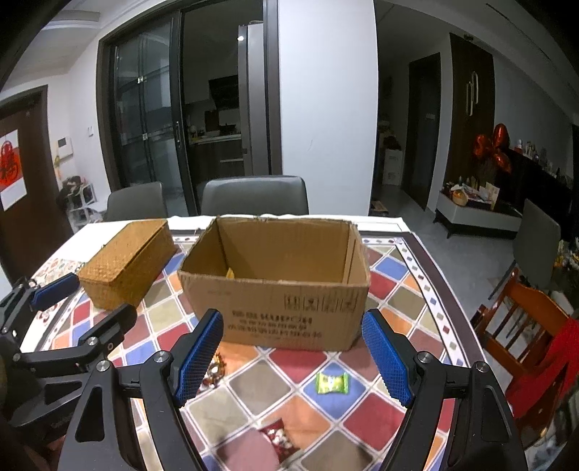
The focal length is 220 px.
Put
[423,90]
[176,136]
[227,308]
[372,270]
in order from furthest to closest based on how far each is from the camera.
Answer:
1. [423,90]
2. [176,136]
3. [372,270]
4. [227,308]

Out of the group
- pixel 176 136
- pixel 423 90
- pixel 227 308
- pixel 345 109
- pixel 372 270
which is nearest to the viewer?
pixel 227 308

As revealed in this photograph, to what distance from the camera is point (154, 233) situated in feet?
1.499

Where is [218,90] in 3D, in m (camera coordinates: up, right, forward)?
(2.503, -1.171, 2.719)

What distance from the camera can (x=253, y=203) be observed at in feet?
2.418

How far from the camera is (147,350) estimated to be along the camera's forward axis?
0.302m

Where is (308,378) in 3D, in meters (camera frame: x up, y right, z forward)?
(-0.183, 0.023, 0.281)

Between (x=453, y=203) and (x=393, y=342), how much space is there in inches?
91.99

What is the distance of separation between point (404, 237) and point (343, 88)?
101.5 centimetres

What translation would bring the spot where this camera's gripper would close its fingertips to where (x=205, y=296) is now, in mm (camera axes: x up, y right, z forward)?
(-22, -111, 132)

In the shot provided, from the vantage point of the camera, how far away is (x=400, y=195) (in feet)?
9.602

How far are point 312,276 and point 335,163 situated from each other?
1.107 meters

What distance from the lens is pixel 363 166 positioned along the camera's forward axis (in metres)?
1.313

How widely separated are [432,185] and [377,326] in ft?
9.315

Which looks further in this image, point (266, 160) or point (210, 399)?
point (266, 160)

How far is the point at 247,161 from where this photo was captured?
5.190ft

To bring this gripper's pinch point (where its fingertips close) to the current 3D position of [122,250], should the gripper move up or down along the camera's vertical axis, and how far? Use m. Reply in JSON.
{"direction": "up", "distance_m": 0.035}

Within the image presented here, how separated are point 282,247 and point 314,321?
0.505ft

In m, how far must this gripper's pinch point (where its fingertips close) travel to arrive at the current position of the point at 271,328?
0.173

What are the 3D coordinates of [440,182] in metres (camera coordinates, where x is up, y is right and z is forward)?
(0.757, 1.670, 2.052)

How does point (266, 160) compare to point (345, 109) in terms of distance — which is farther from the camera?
point (266, 160)

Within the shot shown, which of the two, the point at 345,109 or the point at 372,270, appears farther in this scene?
the point at 345,109

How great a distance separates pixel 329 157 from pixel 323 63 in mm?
610

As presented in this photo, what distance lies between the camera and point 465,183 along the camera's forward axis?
1.843 m

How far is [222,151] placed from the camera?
3.110m

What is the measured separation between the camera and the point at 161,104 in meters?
1.189

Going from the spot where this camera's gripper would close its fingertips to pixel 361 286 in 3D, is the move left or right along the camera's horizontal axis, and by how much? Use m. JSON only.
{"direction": "right", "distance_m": 0.071}
